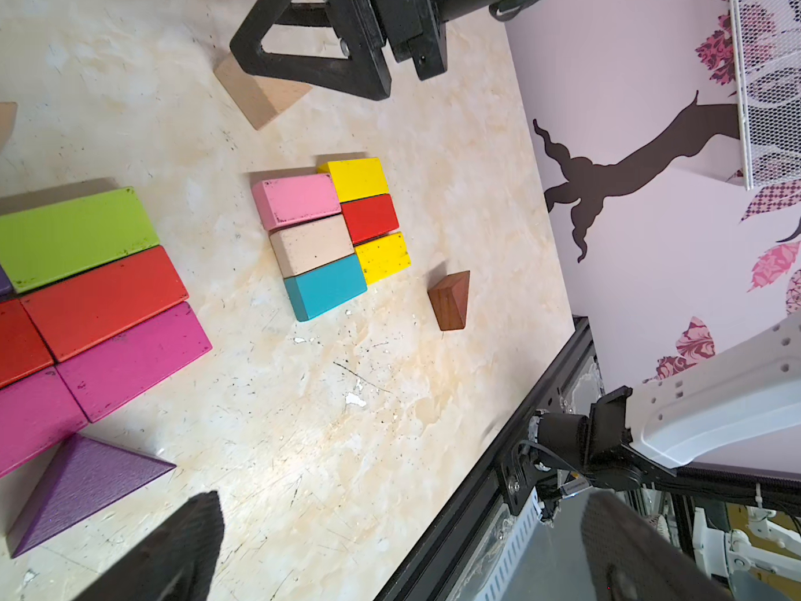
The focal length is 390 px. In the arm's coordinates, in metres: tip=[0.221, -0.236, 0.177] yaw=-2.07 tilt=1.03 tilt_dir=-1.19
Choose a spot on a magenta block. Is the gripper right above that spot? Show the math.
Magenta block: pixel (137, 358)
Going straight down, the gripper lands at: (167, 457)
Error right in the picture ≈ -0.025 m
Error up in the picture ≈ 0.046 m
Picture right, in the arm's axes = (cos(yaw), sin(yaw)) = (cos(-2.07), sin(-2.07)) = (-0.479, -0.878)
Picture up, in the arm's axes = (-sin(yaw), cos(yaw)) = (0.878, -0.479)
Move = error right × picture right + error up × picture up = -0.025 × (-0.479, -0.878) + 0.046 × (0.878, -0.479) = (0.052, 0.000) m
Goal = tip + move = (0.221, -0.236) + (0.052, 0.000) = (0.273, -0.236) m
Distance to move = √(0.052² + 0.000²) = 0.052 m
Lined up (within 0.02 m)? 0.052 ≥ 0.02, so no
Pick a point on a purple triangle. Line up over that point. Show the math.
Purple triangle: pixel (95, 471)
Going straight down, the gripper lands at: (167, 457)
Error right in the picture ≈ -0.037 m
Error up in the picture ≈ 0.000 m
Picture right, in the arm's axes = (cos(yaw), sin(yaw)) = (cos(-2.07), sin(-2.07)) = (-0.479, -0.878)
Picture up, in the arm's axes = (-sin(yaw), cos(yaw)) = (0.878, -0.479)
Move = error right × picture right + error up × picture up = -0.037 × (-0.479, -0.878) + 0.000 × (0.878, -0.479) = (0.018, 0.032) m
Goal = tip + move = (0.221, -0.236) + (0.018, 0.032) = (0.239, -0.204) m
Distance to move = √(0.018² + 0.032²) = 0.037 m
Lined up already (within 0.02 m)? 0.037 ≥ 0.02, so no
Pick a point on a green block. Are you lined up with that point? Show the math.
Green block: pixel (48, 242)
Going straight down, the gripper lands at: (167, 457)
Error right in the picture ≈ -0.066 m
Error up in the picture ≈ 0.089 m
Picture right, in the arm's axes = (cos(yaw), sin(yaw)) = (cos(-2.07), sin(-2.07)) = (-0.479, -0.878)
Picture up, in the arm's axes = (-sin(yaw), cos(yaw)) = (0.878, -0.479)
Move = error right × picture right + error up × picture up = -0.066 × (-0.479, -0.878) + 0.089 × (0.878, -0.479) = (0.110, 0.015) m
Goal = tip + move = (0.221, -0.236) + (0.110, 0.015) = (0.331, -0.221) m
Distance to move = √(0.110² + 0.015²) = 0.111 m
Lined up (within 0.02 m)? 0.111 ≥ 0.02, so no
